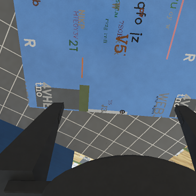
viewer distance to the book at pixel 120,49 (mm) = 193
the book at pixel 120,49 to the spot at 115,56 straight line (mm) = 8
the spot at 11,13 depth from viewpoint (mm) = 196
est. distance the spot at 101,87 to the spot at 116,17 (mm) = 73
range to the spot at 47,59 (mm) = 201
the spot at 144,132 or the spot at 116,17 in front = spot at 116,17
point-to-point distance the spot at 144,132–the spot at 194,47 (mm) = 133
distance from camera to the spot at 101,87 (mm) = 217
